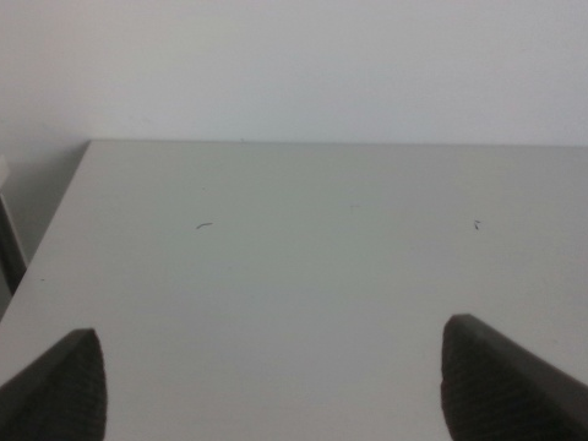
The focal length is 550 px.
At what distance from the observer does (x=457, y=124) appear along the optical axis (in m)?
0.64

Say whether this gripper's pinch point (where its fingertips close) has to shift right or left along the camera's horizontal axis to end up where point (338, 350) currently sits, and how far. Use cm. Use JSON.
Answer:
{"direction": "right", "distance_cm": 3.6}

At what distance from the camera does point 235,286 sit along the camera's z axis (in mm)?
450

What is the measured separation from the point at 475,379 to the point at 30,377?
7.9 cm

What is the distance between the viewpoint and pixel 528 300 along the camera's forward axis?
1.475ft

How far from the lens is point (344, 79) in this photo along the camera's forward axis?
60.1 centimetres

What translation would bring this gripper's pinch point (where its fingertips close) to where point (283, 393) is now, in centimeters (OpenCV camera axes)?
(-0.4, 8.5, 25.4)

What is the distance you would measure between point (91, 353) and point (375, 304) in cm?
35.1

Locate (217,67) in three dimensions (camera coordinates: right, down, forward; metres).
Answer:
(-0.081, -0.162, 0.587)

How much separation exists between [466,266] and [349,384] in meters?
0.16

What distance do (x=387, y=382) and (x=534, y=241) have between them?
8.39 inches

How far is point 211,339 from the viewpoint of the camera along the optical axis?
0.41 m

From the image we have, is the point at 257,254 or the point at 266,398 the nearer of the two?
the point at 266,398

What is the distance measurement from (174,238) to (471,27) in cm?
36.2

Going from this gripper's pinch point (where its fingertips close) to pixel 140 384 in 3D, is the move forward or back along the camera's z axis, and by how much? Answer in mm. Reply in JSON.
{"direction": "forward", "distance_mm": 255}

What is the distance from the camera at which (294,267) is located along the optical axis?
0.47 metres

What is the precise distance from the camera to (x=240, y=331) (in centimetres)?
41.3

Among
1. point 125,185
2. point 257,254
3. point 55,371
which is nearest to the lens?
point 55,371

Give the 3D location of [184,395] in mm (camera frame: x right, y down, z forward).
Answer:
(-73, 117, 369)

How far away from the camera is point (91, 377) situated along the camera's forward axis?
0.353 feet

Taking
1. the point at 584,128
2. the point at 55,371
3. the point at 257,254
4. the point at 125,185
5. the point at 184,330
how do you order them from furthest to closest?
the point at 584,128
the point at 125,185
the point at 257,254
the point at 184,330
the point at 55,371

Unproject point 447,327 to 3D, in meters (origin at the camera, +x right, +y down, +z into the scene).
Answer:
(0.032, 0.022, 0.118)

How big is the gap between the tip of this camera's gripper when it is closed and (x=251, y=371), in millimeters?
277

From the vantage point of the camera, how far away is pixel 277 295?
444mm

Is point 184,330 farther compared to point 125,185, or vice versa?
point 125,185

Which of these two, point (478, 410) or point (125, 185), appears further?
point (125, 185)

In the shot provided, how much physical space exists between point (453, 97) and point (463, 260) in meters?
0.22
